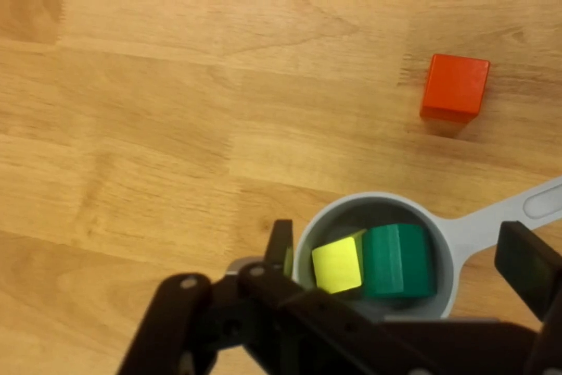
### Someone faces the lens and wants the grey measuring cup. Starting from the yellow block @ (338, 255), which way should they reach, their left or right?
Left

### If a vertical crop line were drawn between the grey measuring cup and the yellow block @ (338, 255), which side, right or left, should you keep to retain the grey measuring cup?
Right

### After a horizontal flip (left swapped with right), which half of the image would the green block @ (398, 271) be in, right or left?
Left

